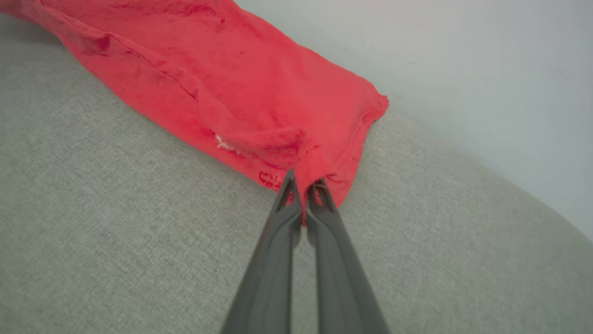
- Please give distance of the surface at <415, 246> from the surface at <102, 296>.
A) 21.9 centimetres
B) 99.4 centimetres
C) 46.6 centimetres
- A) 21.9 centimetres
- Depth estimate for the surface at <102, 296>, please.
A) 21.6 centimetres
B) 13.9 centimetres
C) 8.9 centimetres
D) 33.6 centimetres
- B) 13.9 centimetres
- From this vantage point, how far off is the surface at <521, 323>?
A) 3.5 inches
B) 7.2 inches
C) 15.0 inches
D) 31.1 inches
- B) 7.2 inches
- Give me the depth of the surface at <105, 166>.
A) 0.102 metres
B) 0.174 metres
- B) 0.174 metres
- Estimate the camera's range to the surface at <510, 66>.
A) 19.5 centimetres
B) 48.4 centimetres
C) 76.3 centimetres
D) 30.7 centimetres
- D) 30.7 centimetres
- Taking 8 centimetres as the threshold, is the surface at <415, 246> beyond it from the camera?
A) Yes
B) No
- A) Yes
